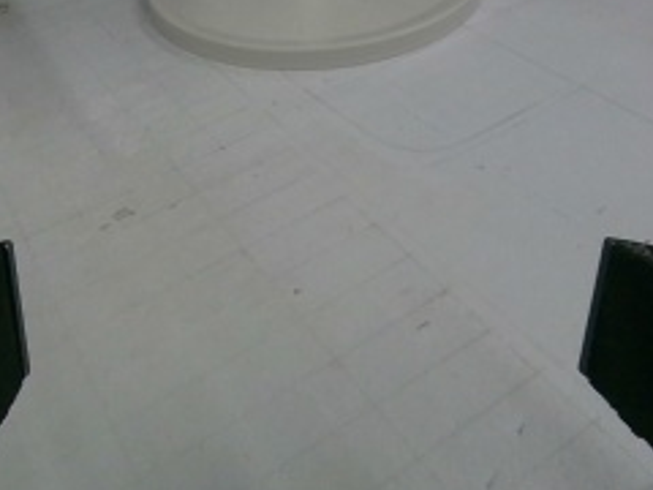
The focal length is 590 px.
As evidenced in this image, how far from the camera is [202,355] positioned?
0.633 ft

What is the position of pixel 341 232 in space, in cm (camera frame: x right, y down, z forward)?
(0.5, -0.5, 22.9)

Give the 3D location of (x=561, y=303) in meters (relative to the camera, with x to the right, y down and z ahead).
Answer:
(0.076, 0.019, 0.207)

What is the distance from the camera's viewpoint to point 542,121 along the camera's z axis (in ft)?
0.898

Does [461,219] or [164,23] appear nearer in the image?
[461,219]

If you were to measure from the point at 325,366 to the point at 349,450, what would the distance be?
0.028 m

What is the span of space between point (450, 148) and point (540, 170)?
3.6 centimetres

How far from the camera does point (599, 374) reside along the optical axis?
0.322ft

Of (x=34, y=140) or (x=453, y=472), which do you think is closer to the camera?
(x=453, y=472)

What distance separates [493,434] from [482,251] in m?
0.069

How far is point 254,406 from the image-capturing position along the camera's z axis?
181mm

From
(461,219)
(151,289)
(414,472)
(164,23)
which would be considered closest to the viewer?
(414,472)

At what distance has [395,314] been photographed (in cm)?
20.4

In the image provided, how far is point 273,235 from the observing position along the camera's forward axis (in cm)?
22.9

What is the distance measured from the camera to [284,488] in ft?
0.541

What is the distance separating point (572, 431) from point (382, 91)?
176mm

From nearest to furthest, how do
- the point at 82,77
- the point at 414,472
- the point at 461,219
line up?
the point at 414,472, the point at 461,219, the point at 82,77

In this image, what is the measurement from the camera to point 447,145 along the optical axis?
264mm

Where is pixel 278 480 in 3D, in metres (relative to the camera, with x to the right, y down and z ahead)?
(-0.014, 0.066, 0.166)

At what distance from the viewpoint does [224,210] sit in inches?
9.39

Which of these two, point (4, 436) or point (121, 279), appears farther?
point (121, 279)

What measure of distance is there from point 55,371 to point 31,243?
0.215ft

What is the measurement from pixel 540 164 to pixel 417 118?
0.056 m
